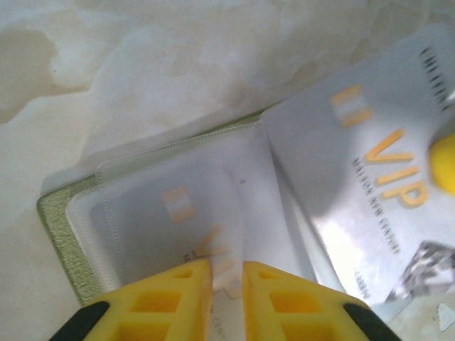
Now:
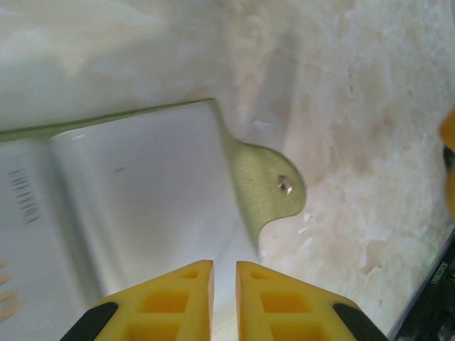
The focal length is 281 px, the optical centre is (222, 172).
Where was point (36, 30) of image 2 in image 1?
[142, 30]
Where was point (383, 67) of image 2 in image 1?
out of view
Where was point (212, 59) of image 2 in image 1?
[318, 29]
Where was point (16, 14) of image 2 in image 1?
[125, 18]
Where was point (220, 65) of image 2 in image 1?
[328, 35]
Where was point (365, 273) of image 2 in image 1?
out of view
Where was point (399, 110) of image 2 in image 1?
out of view
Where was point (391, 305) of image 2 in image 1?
out of view
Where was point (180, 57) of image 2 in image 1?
[283, 33]
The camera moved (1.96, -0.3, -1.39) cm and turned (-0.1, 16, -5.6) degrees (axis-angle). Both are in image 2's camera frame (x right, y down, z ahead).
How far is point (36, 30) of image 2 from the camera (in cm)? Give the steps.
In image 1: (142, 30)
Lens distortion: small
With the camera's turn undone = (142, 30) rotated by (0.1, -16, 5.6) degrees = (64, 0)
Parallax in y = 0 − 30 = -30 px
Pixels from centre = 0 − 172 = -172 px
Depth = (focal length × move down − pixels from centre × move ahead) ÷ parallax = (281 × (-0.3) − (-172) × (-1.39)) ÷ (-30) = (-84.3 − 239.08) ÷ (-30) = -323.38 ÷ (-30) = 10.8 cm
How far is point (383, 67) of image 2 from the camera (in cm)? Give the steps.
In image 1: out of view, so can't triangulate
Estimated depth ≈ 27.0 cm
